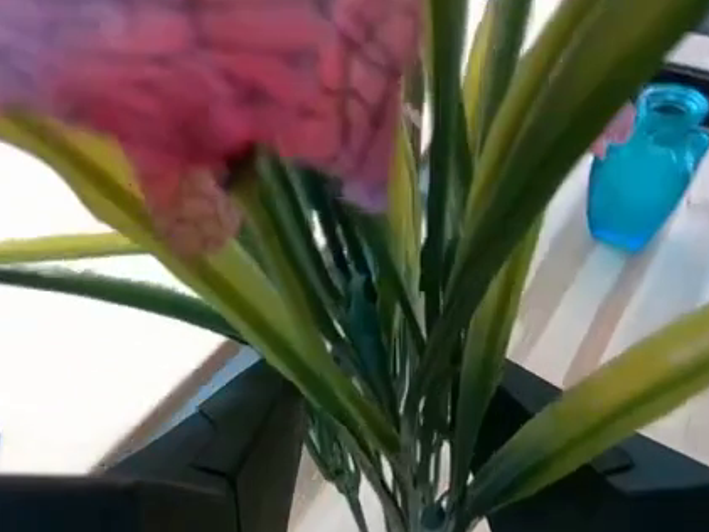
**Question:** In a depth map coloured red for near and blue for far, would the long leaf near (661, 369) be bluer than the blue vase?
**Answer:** no

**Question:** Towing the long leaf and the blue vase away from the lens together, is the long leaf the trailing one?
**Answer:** yes

